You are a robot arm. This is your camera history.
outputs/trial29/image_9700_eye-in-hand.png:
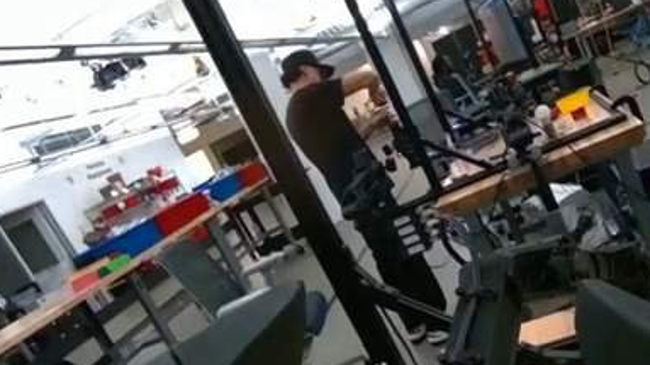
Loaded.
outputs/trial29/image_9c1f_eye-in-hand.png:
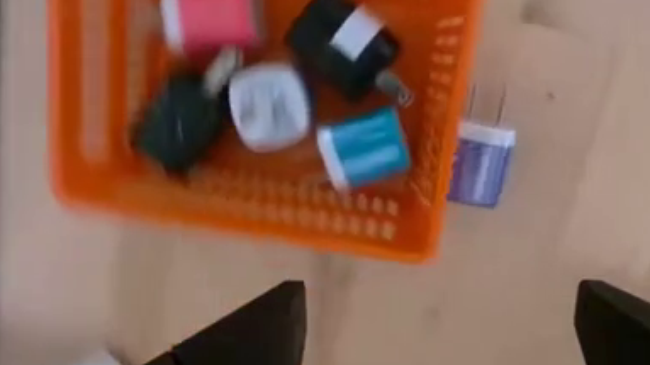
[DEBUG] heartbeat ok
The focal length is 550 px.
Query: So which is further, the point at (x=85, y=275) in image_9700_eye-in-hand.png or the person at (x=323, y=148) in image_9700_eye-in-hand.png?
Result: The point at (x=85, y=275) in image_9700_eye-in-hand.png.
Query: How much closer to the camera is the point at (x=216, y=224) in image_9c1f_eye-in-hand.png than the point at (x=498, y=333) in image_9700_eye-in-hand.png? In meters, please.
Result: 0.15 meters.
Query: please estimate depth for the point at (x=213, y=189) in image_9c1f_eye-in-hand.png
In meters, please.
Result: ~0.25 meters.
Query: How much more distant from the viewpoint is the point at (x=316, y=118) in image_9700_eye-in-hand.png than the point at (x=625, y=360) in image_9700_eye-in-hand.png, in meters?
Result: ~2.35 meters.
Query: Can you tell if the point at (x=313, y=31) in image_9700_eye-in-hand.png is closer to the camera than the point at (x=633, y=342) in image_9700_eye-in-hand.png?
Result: No.
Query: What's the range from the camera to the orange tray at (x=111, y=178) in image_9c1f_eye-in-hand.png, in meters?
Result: ~0.24 meters.
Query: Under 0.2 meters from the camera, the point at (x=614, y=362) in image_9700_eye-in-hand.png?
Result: Yes.
